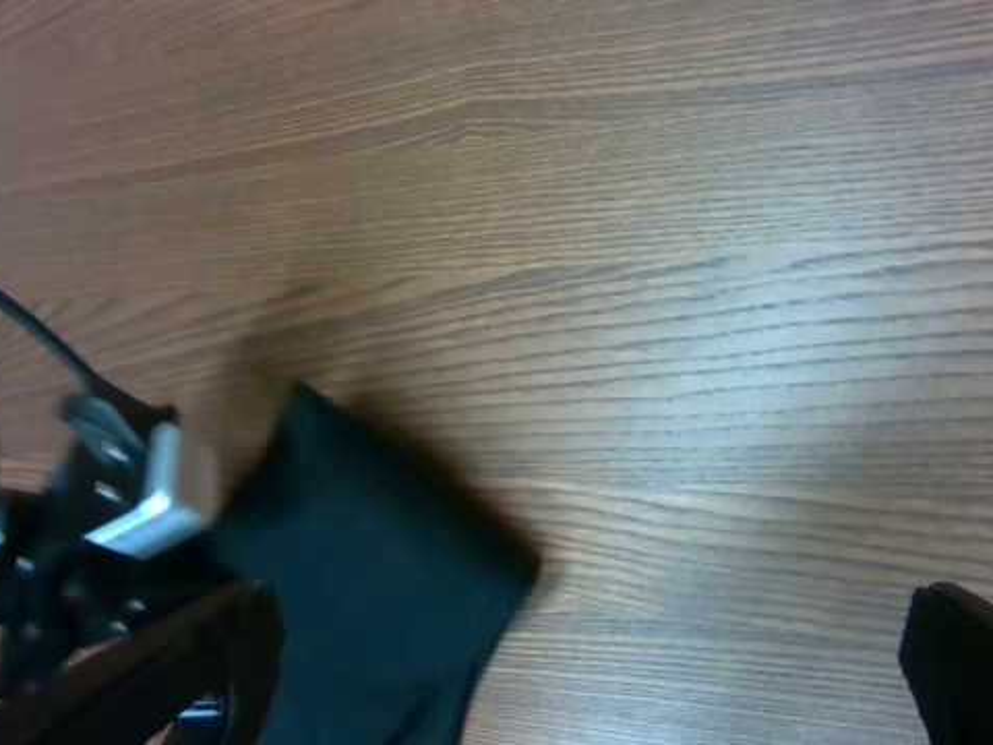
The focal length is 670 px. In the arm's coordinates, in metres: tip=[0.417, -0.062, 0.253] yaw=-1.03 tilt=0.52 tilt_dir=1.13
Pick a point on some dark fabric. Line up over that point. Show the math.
Dark fabric: pixel (398, 576)
Where the gripper would land: (750, 439)
Gap right in the image ≈ -0.193 m
Gap up in the image ≈ -0.085 m
Image right, in the arm's axes = (cos(yaw), sin(yaw)) = (cos(-1.03), sin(-1.03)) = (0.515, -0.857)
Image up, in the arm's axes = (-sin(yaw), cos(yaw)) = (0.857, 0.515)
Move = gap right × image right + gap up × image up = -0.193 × (0.515, -0.857) + (-0.085) × (0.857, 0.515) = (-0.172, 0.122) m
New position = tip + move = (0.417, -0.062) + (-0.172, 0.122) = (0.245, 0.060) m
Distance to move = √((-0.172)² + 0.122²) = 0.211 m
Lined up already (within 0.02 m)? 0.211 ≥ 0.02, so no
